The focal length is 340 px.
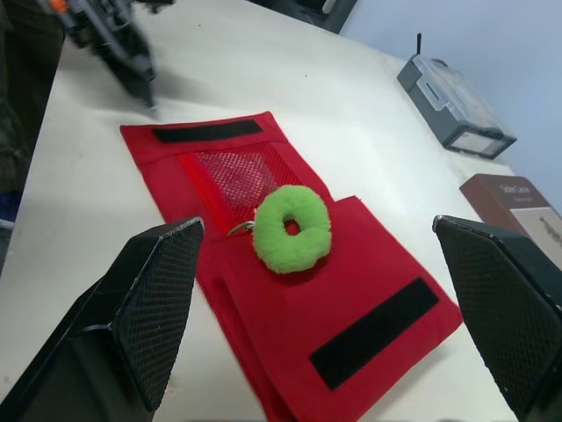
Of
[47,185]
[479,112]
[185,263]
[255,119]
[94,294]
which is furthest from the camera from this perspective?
[479,112]

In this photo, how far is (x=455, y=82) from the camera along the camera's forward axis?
0.66 m

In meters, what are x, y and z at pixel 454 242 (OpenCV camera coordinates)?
(0.046, 0.009, 0.091)

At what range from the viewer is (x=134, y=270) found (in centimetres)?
6.6

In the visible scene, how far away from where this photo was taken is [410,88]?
2.160 ft

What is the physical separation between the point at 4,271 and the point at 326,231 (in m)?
0.21

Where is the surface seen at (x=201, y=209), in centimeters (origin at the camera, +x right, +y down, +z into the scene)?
(-7.0, 0.0, 29.2)

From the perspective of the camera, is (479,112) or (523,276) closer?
(523,276)

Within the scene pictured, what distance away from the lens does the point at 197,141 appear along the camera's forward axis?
34.2 cm

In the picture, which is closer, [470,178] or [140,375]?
[140,375]

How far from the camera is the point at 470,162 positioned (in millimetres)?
601

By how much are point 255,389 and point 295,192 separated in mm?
139

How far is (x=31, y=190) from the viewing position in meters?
0.25

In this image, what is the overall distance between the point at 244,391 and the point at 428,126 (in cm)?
56.0

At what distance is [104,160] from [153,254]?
260mm

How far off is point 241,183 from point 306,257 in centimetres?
12.3

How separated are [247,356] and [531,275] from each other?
0.20 meters

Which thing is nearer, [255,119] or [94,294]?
[94,294]

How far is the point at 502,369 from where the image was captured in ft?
0.23

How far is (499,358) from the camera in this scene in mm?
72

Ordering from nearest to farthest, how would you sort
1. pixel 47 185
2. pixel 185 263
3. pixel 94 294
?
pixel 94 294 < pixel 185 263 < pixel 47 185

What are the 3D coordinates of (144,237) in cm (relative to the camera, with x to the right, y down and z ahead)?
(-3.1, 0.6, 7.7)

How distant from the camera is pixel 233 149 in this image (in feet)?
1.16
